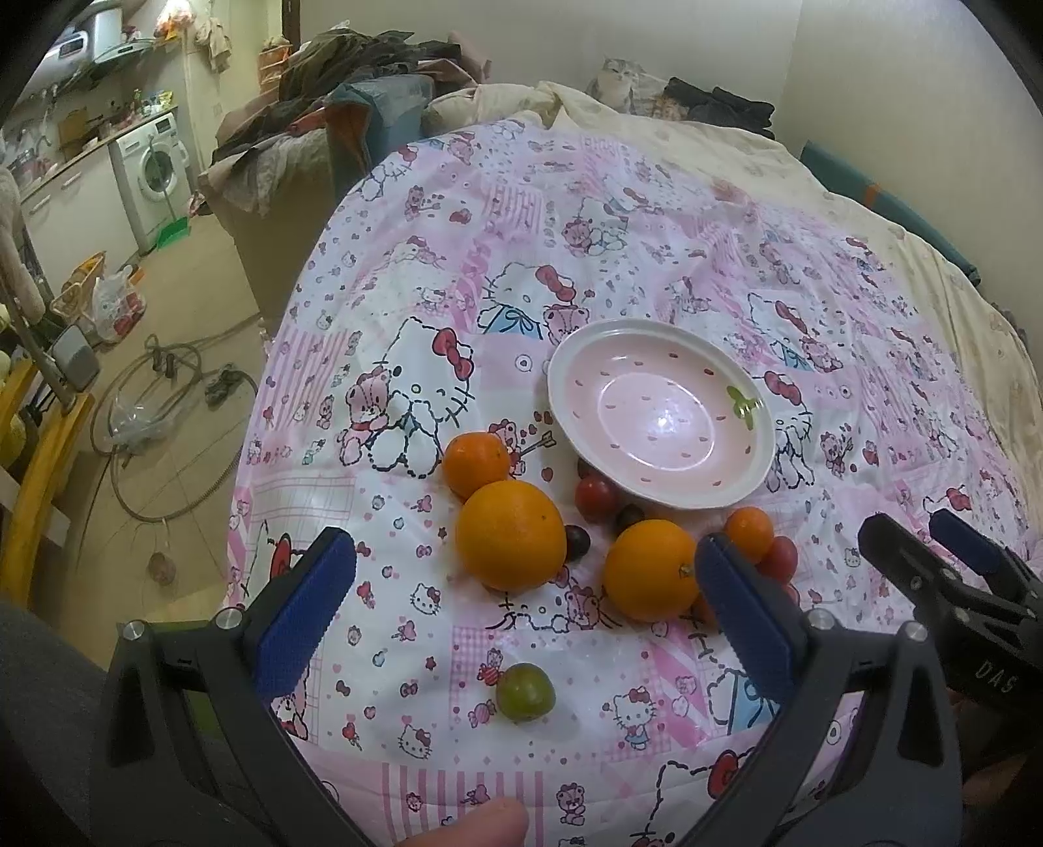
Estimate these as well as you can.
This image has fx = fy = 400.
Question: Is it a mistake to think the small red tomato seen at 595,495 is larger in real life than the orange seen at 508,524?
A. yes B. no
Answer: A

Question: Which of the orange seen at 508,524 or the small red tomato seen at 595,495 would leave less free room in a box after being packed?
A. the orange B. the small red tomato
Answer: A

